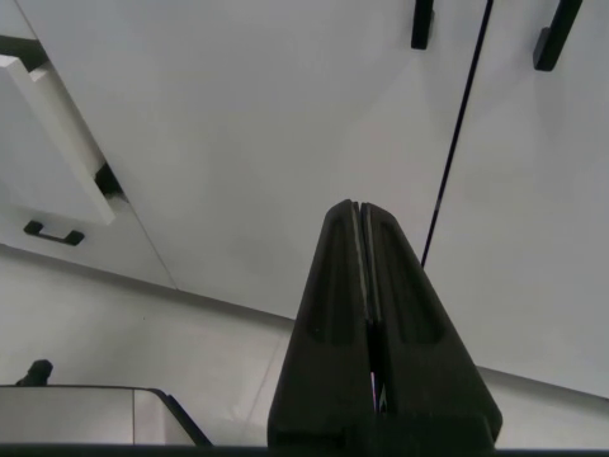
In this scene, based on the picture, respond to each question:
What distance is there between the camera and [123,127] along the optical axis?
0.465 metres

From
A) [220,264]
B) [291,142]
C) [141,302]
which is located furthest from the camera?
[141,302]

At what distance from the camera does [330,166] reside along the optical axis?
424mm

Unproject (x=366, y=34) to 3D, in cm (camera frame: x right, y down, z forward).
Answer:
(4.7, -14.6, 31.2)

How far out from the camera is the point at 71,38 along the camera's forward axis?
15.53 inches

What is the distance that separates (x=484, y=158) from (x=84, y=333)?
0.774 metres

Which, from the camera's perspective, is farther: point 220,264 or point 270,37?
point 220,264

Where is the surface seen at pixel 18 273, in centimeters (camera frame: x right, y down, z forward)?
(-59.9, 9.5, 90.6)

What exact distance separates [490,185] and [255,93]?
0.235m

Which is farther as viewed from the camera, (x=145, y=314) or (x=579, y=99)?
(x=145, y=314)

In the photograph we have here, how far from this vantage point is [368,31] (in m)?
0.309

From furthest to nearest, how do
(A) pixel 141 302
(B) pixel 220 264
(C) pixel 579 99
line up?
1. (A) pixel 141 302
2. (B) pixel 220 264
3. (C) pixel 579 99

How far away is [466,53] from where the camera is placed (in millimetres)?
301

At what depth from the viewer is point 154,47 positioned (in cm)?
37.6

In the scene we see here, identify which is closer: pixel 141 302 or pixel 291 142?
pixel 291 142

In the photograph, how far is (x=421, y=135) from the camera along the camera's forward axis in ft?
1.195

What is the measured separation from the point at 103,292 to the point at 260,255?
45.2 centimetres

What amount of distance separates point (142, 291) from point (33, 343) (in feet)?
0.681

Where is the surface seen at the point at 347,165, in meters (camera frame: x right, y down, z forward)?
(0.044, -0.063, 0.416)

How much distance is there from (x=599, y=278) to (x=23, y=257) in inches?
41.46

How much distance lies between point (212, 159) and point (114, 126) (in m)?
0.114

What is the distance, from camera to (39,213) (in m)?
0.676

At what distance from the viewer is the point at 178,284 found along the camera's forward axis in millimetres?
730
